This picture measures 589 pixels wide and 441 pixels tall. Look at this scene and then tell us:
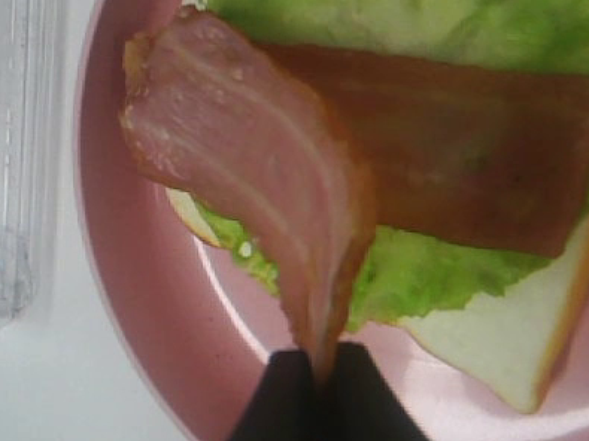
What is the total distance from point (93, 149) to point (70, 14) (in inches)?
2.49

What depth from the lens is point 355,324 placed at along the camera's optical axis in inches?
7.77

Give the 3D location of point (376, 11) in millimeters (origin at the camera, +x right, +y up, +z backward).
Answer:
(20, 52, -185)

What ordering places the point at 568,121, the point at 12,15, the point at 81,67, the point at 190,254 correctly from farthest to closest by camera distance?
the point at 12,15, the point at 190,254, the point at 81,67, the point at 568,121

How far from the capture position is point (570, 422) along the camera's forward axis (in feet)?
0.650

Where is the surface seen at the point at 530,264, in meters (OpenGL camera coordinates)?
(0.056, -0.010, -0.177)

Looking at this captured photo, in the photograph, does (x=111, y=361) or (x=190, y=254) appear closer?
(x=190, y=254)

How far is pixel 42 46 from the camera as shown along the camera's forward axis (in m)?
0.265

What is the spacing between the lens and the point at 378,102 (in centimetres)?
18.2

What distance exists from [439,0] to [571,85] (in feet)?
0.124

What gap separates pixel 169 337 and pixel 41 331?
0.249 feet

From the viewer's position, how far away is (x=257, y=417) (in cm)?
9.3

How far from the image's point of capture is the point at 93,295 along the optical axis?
0.884 feet

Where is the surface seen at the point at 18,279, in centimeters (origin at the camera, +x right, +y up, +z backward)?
(-10.3, -2.2, -28.3)

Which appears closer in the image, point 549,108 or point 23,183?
point 549,108

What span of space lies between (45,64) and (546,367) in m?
0.194

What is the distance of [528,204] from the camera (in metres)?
0.169

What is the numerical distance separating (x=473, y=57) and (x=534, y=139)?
25mm

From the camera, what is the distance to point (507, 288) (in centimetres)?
18.2

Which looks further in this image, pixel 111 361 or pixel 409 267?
pixel 111 361

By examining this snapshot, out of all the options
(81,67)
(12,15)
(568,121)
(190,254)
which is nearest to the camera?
(568,121)

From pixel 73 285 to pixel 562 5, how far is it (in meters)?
0.190

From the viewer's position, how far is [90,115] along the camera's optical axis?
0.221 meters
